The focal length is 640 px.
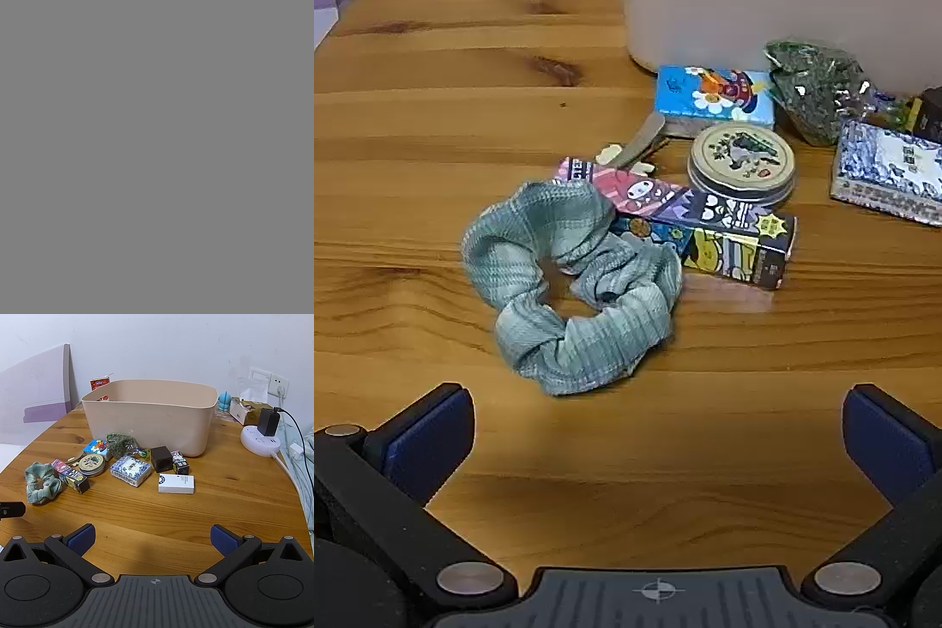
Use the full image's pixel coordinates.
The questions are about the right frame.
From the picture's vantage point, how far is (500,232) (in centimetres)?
23.5

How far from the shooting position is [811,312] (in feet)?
0.90

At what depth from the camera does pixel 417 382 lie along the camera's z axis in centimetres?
25.1

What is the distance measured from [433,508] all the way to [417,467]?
0.390ft

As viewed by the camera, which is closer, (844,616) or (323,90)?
(844,616)

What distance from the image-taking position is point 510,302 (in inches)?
9.49

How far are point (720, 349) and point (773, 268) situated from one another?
0.141 ft

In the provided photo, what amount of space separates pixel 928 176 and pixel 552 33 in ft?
0.88

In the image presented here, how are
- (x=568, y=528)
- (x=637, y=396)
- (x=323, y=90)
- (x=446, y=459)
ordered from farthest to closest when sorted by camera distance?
(x=323, y=90) > (x=637, y=396) > (x=568, y=528) > (x=446, y=459)

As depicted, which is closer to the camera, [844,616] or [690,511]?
[844,616]

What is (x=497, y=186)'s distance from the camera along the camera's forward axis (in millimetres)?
319

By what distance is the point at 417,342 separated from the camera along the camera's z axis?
262mm

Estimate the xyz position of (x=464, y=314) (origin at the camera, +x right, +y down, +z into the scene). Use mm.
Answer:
(-71, 1, 271)

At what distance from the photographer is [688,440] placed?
0.24 meters

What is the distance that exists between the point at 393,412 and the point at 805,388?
0.17m

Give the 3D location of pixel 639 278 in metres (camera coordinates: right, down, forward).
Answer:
(0.004, -0.014, 0.250)

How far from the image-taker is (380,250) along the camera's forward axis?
292 mm
